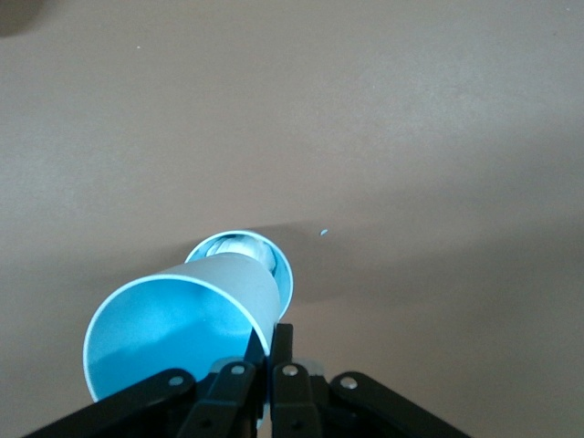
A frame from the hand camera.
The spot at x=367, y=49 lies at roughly 30.7 centimeters from the camera.
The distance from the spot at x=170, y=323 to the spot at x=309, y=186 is 17.3 centimeters.
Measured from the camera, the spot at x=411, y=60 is 31.2 centimeters away.
